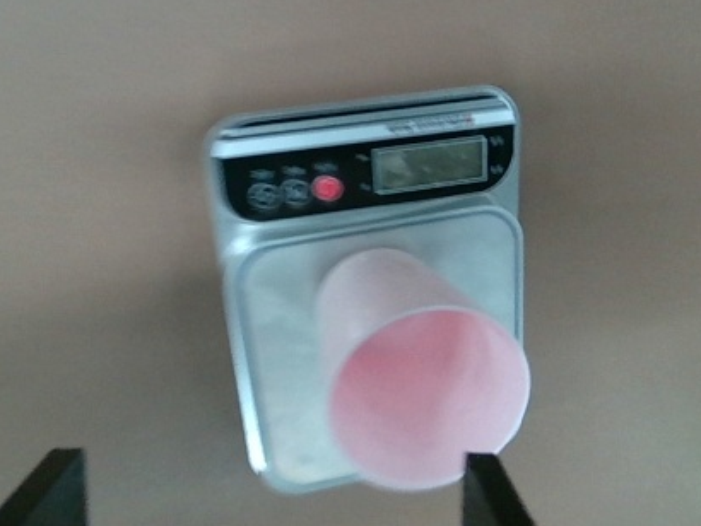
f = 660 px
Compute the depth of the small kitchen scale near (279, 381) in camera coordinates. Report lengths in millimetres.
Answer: Approximately 329 mm
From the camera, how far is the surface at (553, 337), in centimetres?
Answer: Approximately 38.8 cm
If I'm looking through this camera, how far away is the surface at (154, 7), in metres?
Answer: Approximately 0.266 m
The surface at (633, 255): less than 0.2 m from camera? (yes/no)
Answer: No
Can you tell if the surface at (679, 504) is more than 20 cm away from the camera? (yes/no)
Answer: Yes
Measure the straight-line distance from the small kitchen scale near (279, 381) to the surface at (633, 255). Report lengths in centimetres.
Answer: Approximately 20.9 cm
